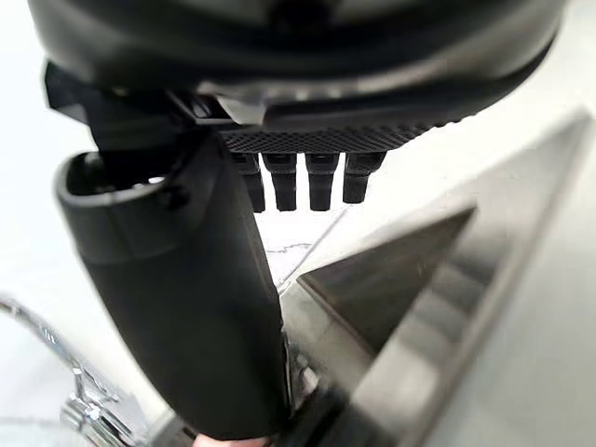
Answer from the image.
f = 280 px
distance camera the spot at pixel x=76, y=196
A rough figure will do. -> 49 mm
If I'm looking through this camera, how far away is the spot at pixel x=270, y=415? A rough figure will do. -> 83 mm
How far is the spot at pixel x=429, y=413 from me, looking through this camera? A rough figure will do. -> 64 mm
